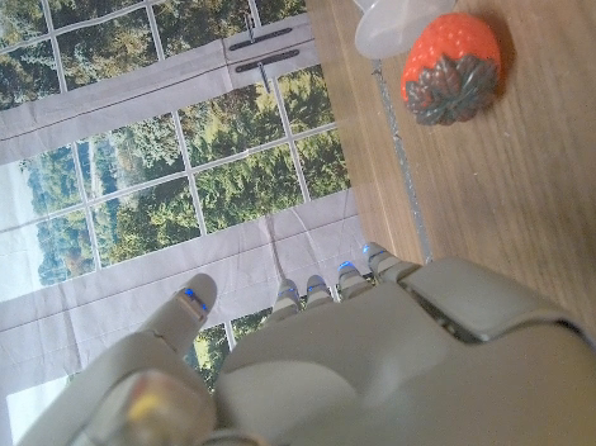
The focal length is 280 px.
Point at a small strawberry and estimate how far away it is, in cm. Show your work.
Location: (450, 74)
Edge pixels: (407, 60), (497, 81)
Size in the image = √((497 − 407)² + (81 − 60)²) = 92 px
True size ≈ 3.8 cm
Distance from the camera = focal length × true size ÷ size in the image = 280 × 3.8 ÷ 92 = 11.6 cm
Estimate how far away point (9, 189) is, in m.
0.53
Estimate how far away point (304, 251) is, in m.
0.52
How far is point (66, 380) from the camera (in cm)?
49.0
